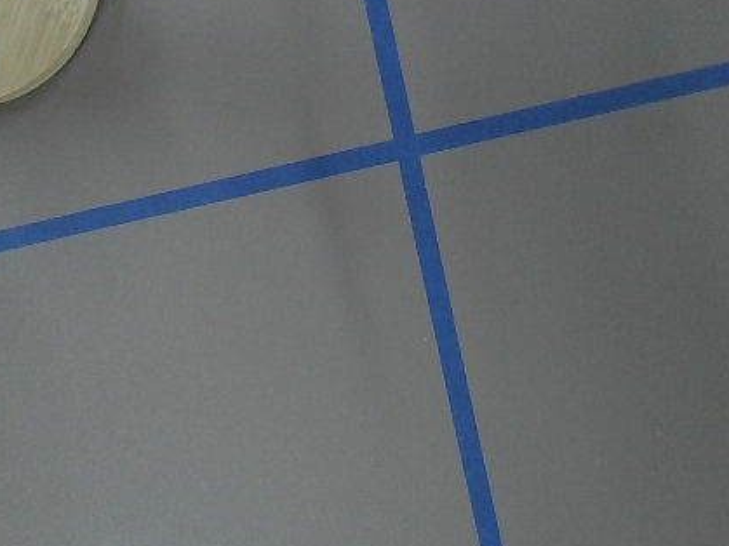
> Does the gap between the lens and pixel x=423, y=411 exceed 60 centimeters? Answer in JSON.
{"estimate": false}
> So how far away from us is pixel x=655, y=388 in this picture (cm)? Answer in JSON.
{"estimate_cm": 36.5}
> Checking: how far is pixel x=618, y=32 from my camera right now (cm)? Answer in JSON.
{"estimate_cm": 36.5}
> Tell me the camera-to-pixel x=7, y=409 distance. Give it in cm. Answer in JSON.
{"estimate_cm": 38.4}
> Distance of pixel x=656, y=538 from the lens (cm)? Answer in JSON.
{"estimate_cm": 36.6}
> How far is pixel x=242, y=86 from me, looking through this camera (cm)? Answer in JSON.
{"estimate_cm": 37.5}
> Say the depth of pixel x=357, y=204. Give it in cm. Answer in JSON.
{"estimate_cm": 37.3}
